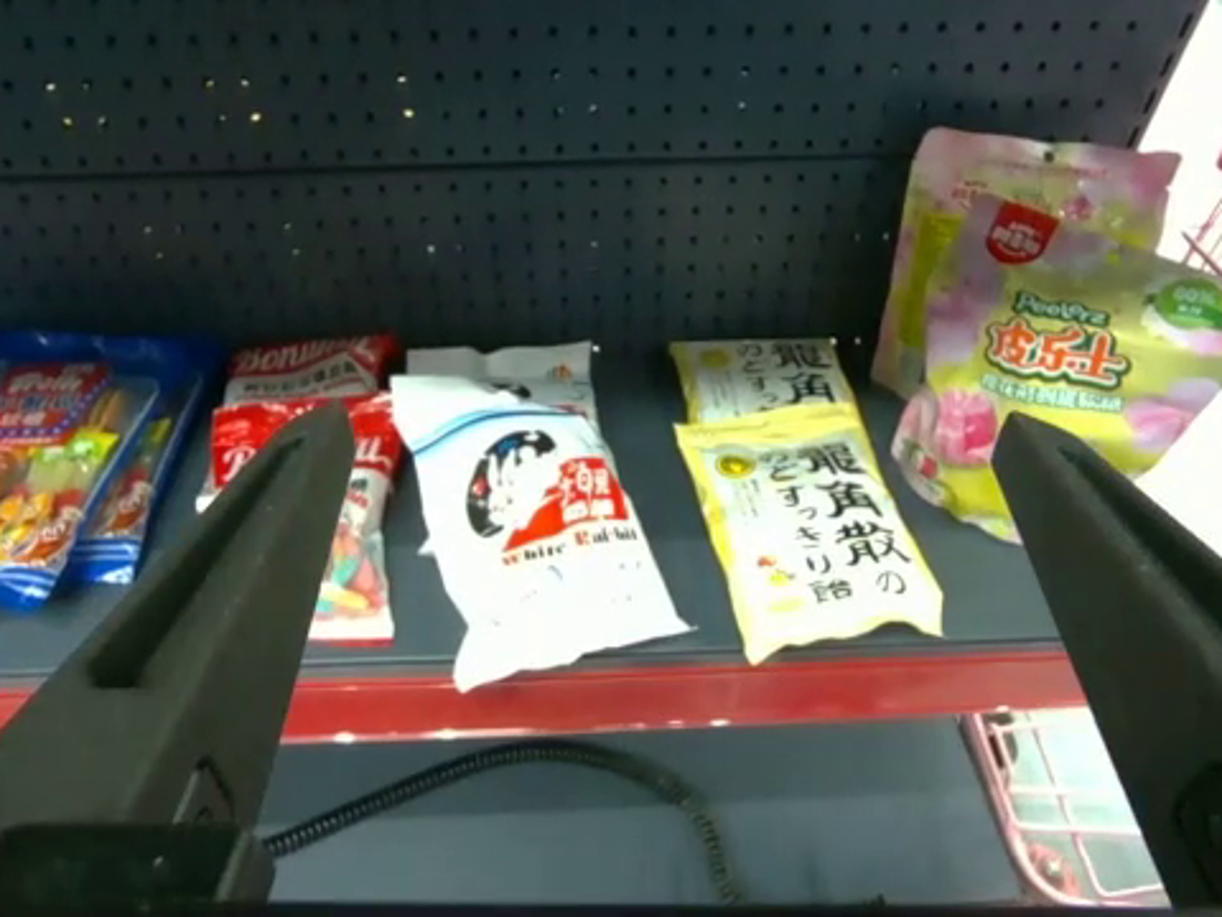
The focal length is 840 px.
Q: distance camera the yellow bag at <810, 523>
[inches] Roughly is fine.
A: Approximately 20 in.
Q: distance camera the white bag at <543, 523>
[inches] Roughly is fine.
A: Approximately 19 in.
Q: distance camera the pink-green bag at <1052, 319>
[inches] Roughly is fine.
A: Approximately 18 in.
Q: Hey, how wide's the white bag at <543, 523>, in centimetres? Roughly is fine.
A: Approximately 12 cm.
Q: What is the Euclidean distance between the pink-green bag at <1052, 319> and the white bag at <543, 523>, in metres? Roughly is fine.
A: Approximately 0.30 m.
